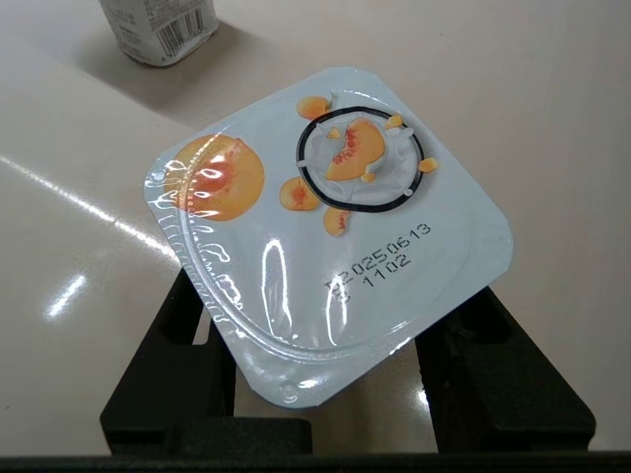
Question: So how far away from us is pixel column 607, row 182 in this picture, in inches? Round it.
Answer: 8

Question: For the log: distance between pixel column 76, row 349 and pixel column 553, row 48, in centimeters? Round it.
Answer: 27

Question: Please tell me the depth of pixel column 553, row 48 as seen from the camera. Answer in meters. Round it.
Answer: 0.23

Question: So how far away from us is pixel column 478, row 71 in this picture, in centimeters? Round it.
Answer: 22

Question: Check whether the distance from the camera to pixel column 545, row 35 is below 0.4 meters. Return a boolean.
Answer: true

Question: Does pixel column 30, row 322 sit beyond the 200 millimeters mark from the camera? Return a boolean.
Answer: false

